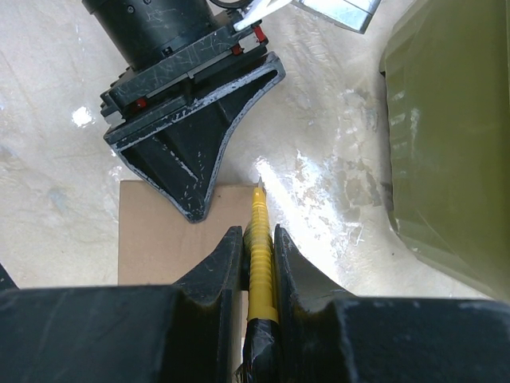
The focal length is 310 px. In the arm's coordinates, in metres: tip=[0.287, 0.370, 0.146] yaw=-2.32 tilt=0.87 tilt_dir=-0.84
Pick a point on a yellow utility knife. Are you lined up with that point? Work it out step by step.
Yellow utility knife: pixel (260, 239)
Where the gripper would land if lowered straight down: (258, 234)
Offset right in the picture: about -0.001 m
Offset up in the picture: about -0.001 m
Picture right, in the arm's axes = (cos(yaw), sin(yaw)) = (cos(-2.32), sin(-2.32)) = (-0.681, -0.732)
Picture up, in the arm's axes = (-sin(yaw), cos(yaw)) = (0.732, -0.681)
Move = offset right * picture right + offset up * picture up = -0.001 * (-0.681, -0.732) + (-0.001) * (0.732, -0.681) = (0.000, 0.001) m
Target = tip + move = (0.287, 0.370) + (0.000, 0.001) = (0.287, 0.371) m
Distance to move = sqrt(0.000^2 + 0.001^2) = 0.001 m
Lined up (within 0.02 m)? 0.001 < 0.02, so yes
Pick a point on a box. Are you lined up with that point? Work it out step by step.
Box: pixel (159, 235)
Where the gripper would land if lowered straight down: (258, 234)
Offset right in the picture: about -0.061 m
Offset up in the picture: about -0.011 m
Picture right, in the arm's axes = (cos(yaw), sin(yaw)) = (cos(-2.32), sin(-2.32)) = (-0.681, -0.732)
Picture up, in the arm's axes = (-sin(yaw), cos(yaw)) = (0.732, -0.681)
Move = offset right * picture right + offset up * picture up = -0.061 * (-0.681, -0.732) + (-0.011) * (0.732, -0.681) = (0.033, 0.052) m
Target = tip + move = (0.287, 0.370) + (0.033, 0.052) = (0.320, 0.422) m
Distance to move = sqrt(0.033^2 + 0.052^2) = 0.062 m
Lined up (within 0.02 m)? 0.062 >= 0.02, so no
